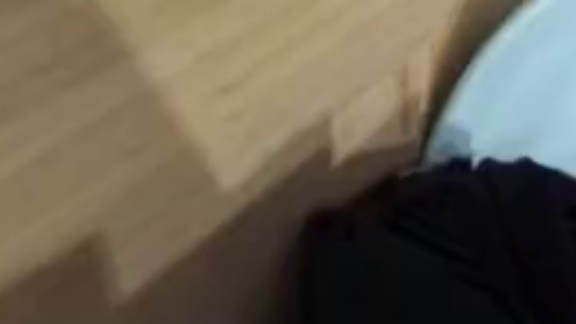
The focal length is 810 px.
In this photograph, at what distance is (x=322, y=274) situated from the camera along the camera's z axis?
15.5 centimetres

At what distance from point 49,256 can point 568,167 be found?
153 millimetres

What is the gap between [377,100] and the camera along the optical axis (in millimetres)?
170

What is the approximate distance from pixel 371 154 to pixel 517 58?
45mm

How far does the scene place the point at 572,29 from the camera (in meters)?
0.192

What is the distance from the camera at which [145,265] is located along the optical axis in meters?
0.120

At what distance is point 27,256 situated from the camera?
0.324 ft

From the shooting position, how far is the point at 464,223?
164mm

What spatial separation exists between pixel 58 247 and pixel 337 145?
7.0cm

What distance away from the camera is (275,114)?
136 mm

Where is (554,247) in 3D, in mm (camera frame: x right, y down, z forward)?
(52, 16, 158)

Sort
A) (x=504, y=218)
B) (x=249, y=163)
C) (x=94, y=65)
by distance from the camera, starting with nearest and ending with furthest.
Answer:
(x=94, y=65) < (x=249, y=163) < (x=504, y=218)

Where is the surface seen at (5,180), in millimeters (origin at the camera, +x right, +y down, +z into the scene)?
(-32, 2, 92)

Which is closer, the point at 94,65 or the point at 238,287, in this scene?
the point at 94,65

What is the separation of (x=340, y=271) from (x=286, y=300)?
1.8cm

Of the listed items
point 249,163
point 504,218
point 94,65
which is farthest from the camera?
point 504,218

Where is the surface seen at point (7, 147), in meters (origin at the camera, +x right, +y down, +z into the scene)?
(-0.031, -0.002, 0.090)

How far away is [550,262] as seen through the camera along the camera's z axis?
0.507 ft

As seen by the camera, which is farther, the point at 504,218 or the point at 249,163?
the point at 504,218

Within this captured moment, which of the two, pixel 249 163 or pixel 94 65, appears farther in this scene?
pixel 249 163

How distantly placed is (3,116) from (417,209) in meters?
0.098

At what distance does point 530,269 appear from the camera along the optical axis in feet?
0.506
